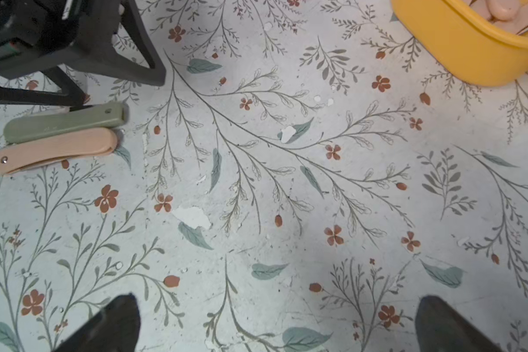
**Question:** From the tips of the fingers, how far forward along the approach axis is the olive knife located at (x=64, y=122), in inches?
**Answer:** 6.7

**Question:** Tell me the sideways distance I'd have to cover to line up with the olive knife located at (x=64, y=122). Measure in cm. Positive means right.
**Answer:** -18.4

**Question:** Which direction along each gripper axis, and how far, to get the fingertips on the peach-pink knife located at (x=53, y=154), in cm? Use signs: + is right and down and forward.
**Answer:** -18.7, 2.4, 14.9

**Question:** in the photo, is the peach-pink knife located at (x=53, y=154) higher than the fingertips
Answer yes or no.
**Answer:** Yes.

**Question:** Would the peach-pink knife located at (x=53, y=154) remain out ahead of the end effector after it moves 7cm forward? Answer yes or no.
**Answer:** Yes.

